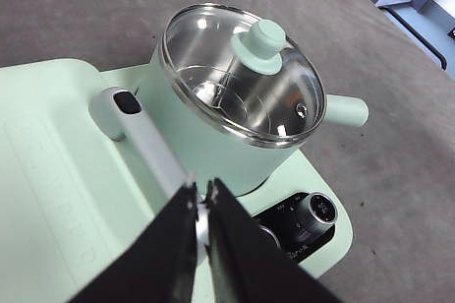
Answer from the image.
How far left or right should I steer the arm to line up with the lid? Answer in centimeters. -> right by 2.5 cm
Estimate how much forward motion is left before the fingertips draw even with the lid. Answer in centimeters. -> 25.9 cm
